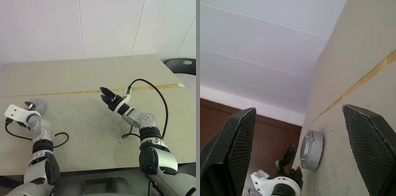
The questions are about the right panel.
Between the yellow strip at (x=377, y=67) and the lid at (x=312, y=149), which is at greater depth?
the lid
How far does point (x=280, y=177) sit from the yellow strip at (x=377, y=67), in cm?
28.1 centimetres
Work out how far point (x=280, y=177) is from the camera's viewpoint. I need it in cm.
34.1 centimetres
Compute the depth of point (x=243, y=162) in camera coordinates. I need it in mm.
73 millimetres
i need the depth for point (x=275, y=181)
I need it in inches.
12.7 inches
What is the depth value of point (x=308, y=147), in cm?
33.8 centimetres
